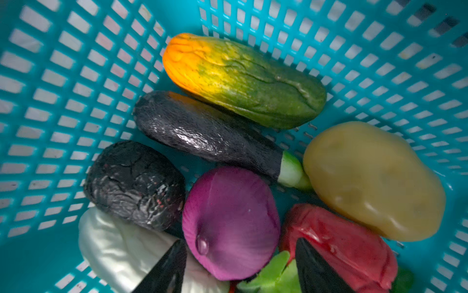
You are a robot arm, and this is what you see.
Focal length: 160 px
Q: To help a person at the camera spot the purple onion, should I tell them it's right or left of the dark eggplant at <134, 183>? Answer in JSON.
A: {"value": "right"}
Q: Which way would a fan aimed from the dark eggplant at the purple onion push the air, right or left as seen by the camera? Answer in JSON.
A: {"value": "right"}
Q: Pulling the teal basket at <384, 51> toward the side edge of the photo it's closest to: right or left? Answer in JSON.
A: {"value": "right"}
